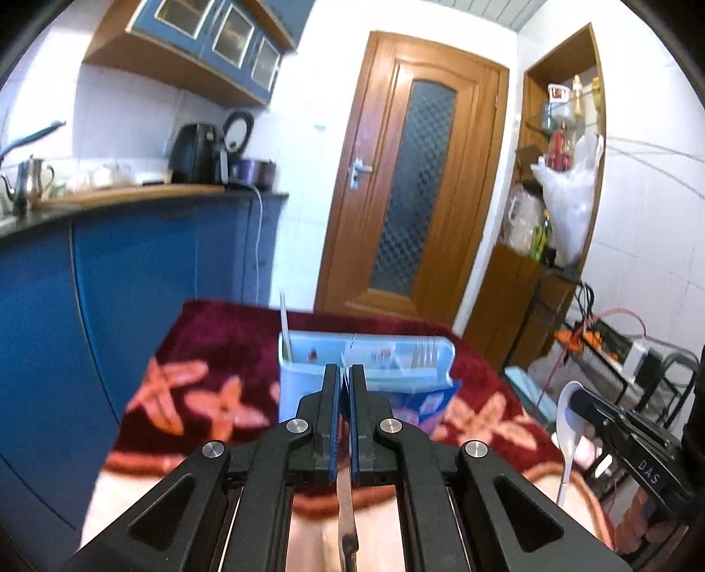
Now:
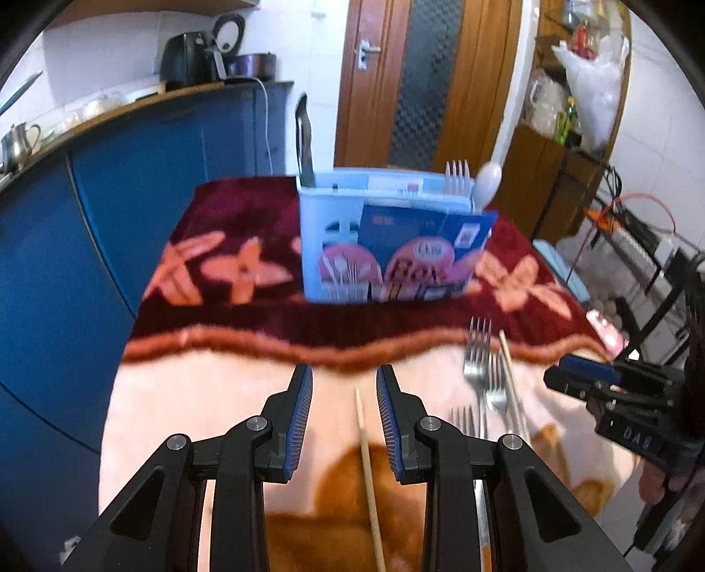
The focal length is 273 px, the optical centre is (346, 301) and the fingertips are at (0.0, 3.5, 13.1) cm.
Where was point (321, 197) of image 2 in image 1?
[298, 374]
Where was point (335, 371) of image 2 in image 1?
[303, 516]
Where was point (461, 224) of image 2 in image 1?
[426, 396]
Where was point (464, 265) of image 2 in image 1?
[429, 423]
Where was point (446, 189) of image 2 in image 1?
[414, 360]
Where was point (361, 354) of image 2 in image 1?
[327, 503]
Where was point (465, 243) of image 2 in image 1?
[429, 409]
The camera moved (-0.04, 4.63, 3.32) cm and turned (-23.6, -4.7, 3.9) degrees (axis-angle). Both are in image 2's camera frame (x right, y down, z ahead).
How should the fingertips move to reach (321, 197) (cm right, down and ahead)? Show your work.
In image 1: (298, 374)
Lens distortion: too large to triangulate
Depth ≈ 19.2 cm
Right of the camera ≈ -1.8 cm
Down from the camera ≈ -7.7 cm
From the fingertips = (right, down, depth) - fingertips = (-1.8, -7.7, 19.2) - (0.0, 3.5, 13.1) = (-1.8, -11.2, 6.1) cm
Would closing now pinch that exact spot? no
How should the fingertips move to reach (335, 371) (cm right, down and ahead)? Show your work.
In image 1: (303, 516)
Lens distortion: too large to triangulate
Depth ≈ 21.0 cm
Right of the camera = (x - centre x) · depth / focal length = (335 - 346) · 21.0 / 273 = -0.8 cm
Down from the camera = (y - centre y) · depth / focal length = (371 - 301) · 21.0 / 273 = 5.4 cm
From the fingertips = (right, down, depth) - fingertips = (-0.8, 5.4, 21.0) - (0.0, 3.5, 13.1) = (-0.8, 1.9, 7.9) cm
Would closing now pinch that exact spot? no
